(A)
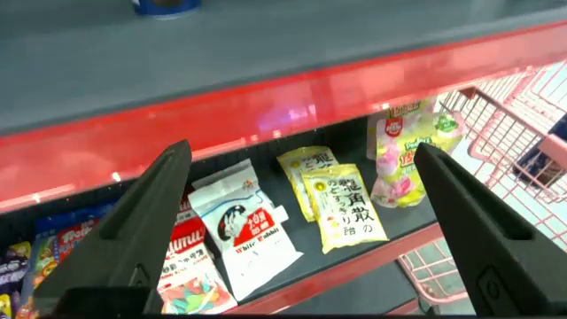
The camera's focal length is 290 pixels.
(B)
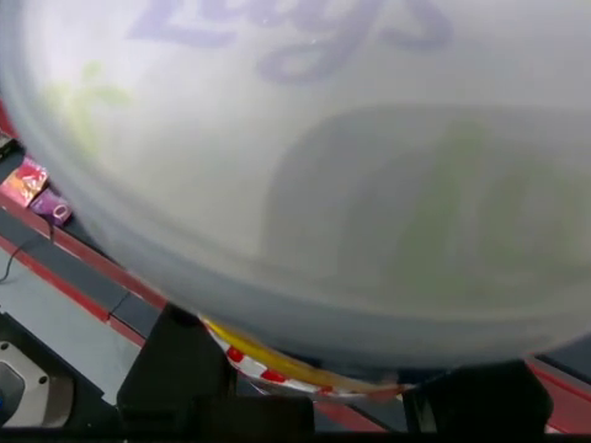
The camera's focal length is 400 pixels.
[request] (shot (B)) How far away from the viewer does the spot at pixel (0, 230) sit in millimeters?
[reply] 1380 mm
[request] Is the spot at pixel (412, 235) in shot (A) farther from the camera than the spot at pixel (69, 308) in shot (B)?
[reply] no
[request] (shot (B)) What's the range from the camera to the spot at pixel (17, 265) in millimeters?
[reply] 1353 mm
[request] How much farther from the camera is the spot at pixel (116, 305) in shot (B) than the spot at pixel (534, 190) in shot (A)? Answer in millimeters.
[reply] 684 mm
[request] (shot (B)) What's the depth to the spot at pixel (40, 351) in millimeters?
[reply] 402 mm
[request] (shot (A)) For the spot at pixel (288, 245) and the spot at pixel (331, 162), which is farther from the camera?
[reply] the spot at pixel (331, 162)
